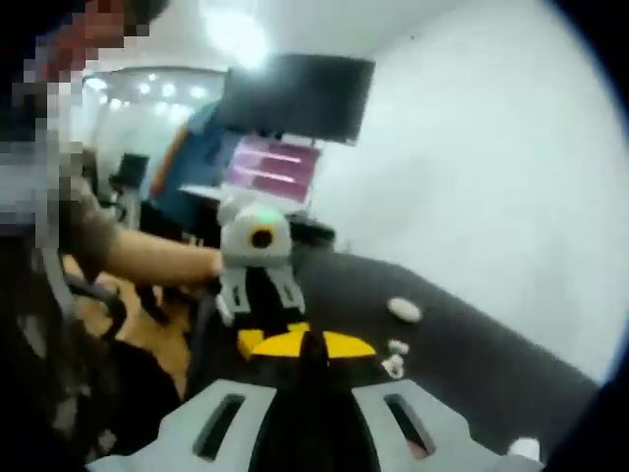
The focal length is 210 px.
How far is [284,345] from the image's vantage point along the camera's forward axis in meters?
0.089

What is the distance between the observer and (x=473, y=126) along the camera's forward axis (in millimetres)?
552

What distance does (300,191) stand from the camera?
2.411ft

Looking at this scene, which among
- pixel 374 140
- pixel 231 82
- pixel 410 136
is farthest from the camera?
pixel 374 140

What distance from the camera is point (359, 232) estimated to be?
48.37 inches

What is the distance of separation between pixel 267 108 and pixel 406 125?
2.394 feet

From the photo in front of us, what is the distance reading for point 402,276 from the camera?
2.109ft

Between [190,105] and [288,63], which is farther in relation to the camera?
[190,105]

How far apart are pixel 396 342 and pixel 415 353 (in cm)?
3.9

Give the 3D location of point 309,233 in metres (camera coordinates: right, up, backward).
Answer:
(-0.041, 0.020, -1.425)

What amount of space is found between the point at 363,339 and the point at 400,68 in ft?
5.147

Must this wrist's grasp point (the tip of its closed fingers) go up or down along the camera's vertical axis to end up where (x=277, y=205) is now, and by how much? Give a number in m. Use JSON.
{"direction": "up", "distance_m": 0.156}

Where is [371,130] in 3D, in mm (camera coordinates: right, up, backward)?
(383, 729, -1261)

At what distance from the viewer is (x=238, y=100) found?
28.39 inches

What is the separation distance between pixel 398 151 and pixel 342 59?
1.907ft

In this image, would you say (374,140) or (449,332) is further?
(374,140)

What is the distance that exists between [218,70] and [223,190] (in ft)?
8.581

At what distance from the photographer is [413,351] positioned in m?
0.228

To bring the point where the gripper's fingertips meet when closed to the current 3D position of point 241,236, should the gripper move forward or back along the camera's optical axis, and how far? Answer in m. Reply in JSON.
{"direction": "forward", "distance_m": 0.076}

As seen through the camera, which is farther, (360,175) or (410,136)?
(360,175)

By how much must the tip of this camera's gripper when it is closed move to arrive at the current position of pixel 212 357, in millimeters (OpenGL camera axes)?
(-102, -53, -19)

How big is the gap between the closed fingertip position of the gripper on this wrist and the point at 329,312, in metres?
0.184

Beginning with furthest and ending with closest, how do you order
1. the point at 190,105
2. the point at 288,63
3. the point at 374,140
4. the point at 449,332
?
the point at 190,105, the point at 374,140, the point at 288,63, the point at 449,332

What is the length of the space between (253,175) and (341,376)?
807mm

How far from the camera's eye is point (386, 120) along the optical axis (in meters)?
1.106

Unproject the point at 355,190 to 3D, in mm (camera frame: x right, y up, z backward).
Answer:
(267, 308, -1346)

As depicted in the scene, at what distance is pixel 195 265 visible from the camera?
0.253 meters
